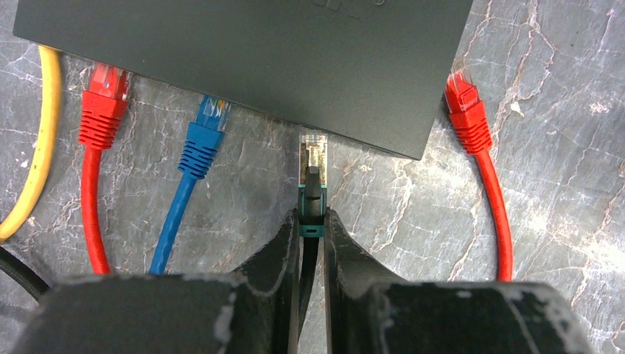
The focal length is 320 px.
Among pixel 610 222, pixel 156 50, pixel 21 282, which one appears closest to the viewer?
pixel 156 50

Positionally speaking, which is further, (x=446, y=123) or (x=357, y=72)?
(x=446, y=123)

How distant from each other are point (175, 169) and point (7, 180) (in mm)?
74

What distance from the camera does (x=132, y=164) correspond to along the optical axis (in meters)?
0.146

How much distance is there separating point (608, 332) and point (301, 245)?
17.5 centimetres

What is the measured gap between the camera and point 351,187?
0.153m

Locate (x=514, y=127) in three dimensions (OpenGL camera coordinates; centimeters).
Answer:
(9.6, 2.5, -15.5)

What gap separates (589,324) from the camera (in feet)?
0.554

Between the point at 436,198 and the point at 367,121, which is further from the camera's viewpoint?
the point at 436,198

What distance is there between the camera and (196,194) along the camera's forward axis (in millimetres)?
149

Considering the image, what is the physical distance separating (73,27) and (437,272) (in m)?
0.186

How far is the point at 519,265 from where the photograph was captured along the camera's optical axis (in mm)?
163

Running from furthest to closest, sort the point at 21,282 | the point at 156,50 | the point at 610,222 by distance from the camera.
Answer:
the point at 610,222, the point at 21,282, the point at 156,50

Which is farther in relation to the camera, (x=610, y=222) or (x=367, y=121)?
(x=610, y=222)

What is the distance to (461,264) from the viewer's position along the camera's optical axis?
0.527 ft

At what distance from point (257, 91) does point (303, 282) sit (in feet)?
0.263

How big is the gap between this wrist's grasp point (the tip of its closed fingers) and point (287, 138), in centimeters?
3.9

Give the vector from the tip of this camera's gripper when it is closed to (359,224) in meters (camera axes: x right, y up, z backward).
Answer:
(0.022, -0.004, -0.006)

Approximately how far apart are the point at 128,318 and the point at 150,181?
130mm

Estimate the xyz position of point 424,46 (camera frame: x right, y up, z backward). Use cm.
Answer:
(4.2, 5.1, -12.3)

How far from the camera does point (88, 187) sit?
0.443ft

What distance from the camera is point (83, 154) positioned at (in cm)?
14.4

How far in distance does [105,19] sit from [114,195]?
75mm

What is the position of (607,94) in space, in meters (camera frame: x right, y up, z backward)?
(0.142, 0.041, -0.156)

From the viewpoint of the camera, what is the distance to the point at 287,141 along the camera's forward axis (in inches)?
5.86

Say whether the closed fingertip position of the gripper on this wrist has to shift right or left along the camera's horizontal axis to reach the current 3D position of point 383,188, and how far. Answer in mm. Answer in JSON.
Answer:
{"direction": "right", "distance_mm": 34}

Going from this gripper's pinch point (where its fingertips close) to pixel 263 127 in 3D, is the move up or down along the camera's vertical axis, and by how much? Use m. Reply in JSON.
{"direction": "up", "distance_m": 0.042}
